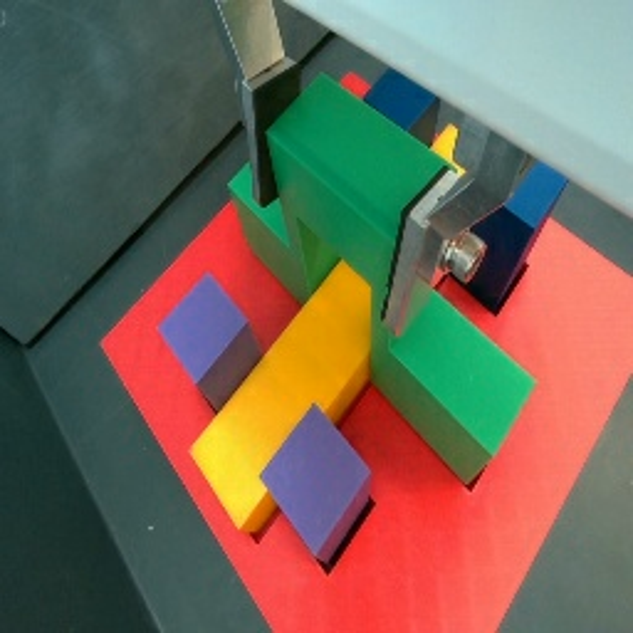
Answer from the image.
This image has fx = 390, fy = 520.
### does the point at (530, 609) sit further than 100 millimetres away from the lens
yes

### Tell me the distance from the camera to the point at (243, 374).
189 millimetres

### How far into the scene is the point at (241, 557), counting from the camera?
183 millimetres

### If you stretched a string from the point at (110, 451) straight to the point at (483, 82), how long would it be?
283 millimetres

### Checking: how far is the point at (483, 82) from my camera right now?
62 millimetres

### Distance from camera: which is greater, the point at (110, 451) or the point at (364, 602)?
the point at (110, 451)

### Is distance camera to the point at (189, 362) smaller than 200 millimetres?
yes

